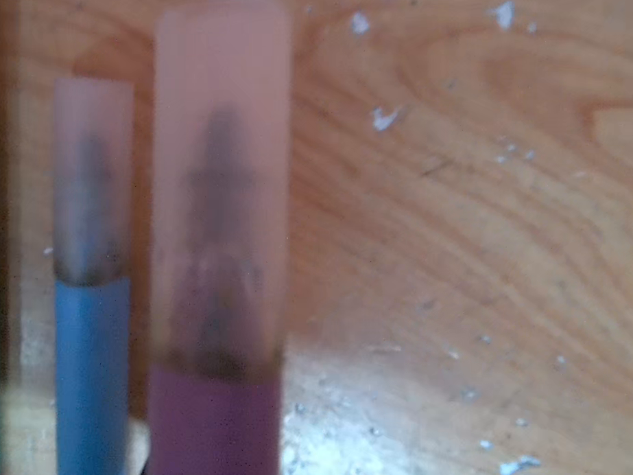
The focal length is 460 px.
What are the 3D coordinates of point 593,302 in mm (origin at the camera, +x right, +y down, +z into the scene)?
(56, 12, 117)

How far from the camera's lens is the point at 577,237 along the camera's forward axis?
0.112 m

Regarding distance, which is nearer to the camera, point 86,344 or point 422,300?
point 86,344

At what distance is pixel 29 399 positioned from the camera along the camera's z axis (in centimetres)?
9.6

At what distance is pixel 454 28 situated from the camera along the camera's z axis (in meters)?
0.096

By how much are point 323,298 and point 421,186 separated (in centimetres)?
2.9

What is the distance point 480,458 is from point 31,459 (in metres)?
0.105

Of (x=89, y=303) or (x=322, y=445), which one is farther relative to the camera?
(x=322, y=445)

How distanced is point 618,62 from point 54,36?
10.9 centimetres

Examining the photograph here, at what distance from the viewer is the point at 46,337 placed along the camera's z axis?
0.308ft

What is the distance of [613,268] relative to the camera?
116 millimetres

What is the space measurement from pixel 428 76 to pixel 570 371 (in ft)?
0.225

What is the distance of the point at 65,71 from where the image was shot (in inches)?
3.22

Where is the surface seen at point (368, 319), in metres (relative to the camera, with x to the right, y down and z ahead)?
(0.010, 0.016, 0.108)

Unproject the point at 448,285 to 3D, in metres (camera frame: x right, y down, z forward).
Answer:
(0.026, 0.009, 0.110)

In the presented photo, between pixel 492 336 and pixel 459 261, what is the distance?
1.8cm

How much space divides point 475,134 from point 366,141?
0.070ft

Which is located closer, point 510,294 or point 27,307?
point 27,307

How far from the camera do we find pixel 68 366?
8.4 centimetres

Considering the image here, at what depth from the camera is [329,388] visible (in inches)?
4.34

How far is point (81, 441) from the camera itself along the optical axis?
88 mm
